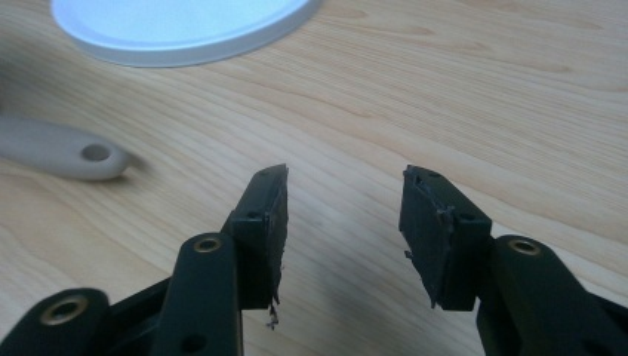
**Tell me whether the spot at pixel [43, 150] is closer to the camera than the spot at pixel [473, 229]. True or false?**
False.

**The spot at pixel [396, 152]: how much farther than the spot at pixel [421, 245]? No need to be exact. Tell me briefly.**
I'd say 74 mm.

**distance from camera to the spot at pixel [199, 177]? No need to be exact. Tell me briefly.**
About 155 mm.

